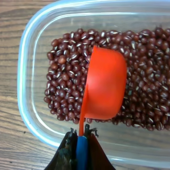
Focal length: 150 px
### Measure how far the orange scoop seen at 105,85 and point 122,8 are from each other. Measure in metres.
0.116

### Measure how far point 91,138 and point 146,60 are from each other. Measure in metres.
0.093

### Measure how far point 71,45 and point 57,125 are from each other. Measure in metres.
0.106

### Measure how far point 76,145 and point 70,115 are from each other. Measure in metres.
0.072

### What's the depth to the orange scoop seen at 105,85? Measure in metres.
0.101

